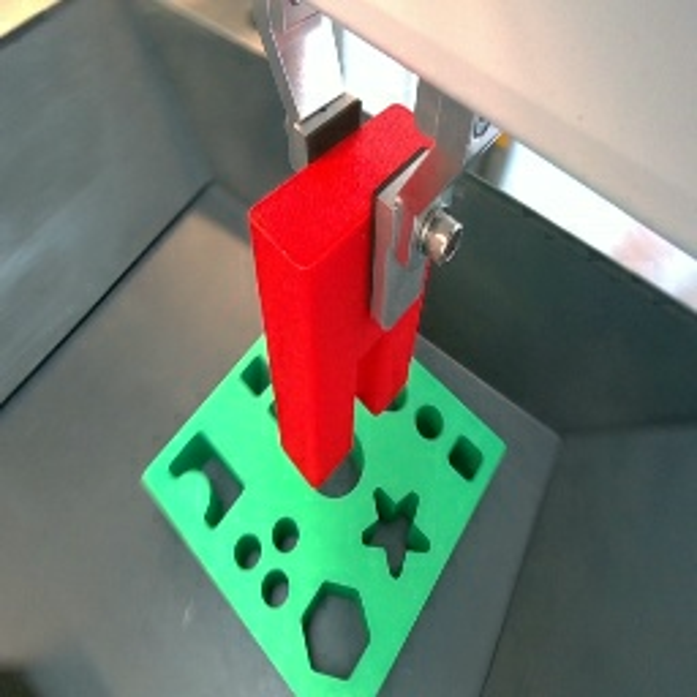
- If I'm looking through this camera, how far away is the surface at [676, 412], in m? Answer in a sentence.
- The camera is separated from the surface at [676, 412] by 0.361 meters.
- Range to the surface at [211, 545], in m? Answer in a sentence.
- The surface at [211, 545] appears at a camera distance of 0.343 meters.
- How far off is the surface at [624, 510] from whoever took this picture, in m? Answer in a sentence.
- The camera sees the surface at [624, 510] at a depth of 0.351 meters.
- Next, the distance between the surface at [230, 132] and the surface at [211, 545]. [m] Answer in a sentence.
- Measured in 3D, the distance from the surface at [230, 132] to the surface at [211, 545] is 0.359 meters.
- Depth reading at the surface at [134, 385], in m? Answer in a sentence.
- From the lens, the surface at [134, 385] is about 0.453 meters away.
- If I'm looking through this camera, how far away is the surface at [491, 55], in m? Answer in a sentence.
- The camera's distance to the surface at [491, 55] comes out to 0.070 meters.
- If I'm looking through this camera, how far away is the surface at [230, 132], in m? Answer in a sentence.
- The estimated depth of the surface at [230, 132] from the camera is 0.510 meters.
